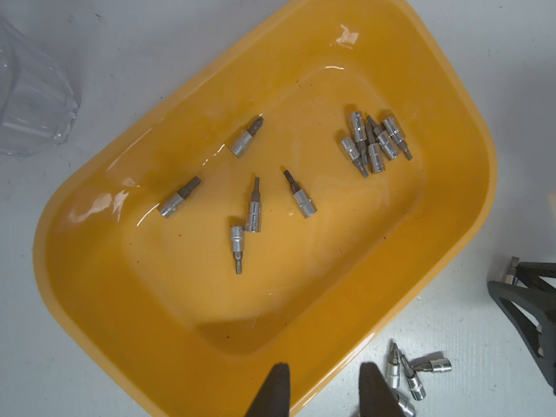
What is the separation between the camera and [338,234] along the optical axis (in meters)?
0.216

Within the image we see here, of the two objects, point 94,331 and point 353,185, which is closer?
point 94,331

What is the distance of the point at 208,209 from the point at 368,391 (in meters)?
0.162

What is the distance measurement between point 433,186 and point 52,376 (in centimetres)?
31.5

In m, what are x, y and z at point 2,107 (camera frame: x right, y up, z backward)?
(-0.130, 0.045, -0.141)

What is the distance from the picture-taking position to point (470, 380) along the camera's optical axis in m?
0.232

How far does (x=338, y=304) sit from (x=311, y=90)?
0.156 metres

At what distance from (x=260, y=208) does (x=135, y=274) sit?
97 millimetres

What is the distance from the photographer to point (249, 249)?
0.212 meters

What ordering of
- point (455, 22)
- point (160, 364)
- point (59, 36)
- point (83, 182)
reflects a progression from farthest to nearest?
point (455, 22), point (59, 36), point (160, 364), point (83, 182)

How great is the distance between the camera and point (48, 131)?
0.593ft

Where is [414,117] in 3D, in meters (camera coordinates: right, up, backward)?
(0.106, 0.065, -0.199)

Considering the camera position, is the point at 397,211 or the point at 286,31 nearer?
the point at 286,31

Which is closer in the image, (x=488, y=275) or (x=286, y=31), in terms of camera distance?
(x=286, y=31)

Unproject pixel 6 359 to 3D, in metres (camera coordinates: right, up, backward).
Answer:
(-0.188, -0.098, -0.206)

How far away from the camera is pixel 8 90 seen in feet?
0.463

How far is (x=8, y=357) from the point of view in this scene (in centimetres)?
20.7

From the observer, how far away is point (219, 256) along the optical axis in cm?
21.0

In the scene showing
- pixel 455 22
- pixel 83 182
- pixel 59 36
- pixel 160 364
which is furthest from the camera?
pixel 455 22

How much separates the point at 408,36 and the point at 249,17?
12.0 centimetres

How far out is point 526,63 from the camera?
232 millimetres

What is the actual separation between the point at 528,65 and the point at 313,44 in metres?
0.213

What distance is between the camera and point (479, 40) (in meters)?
0.228
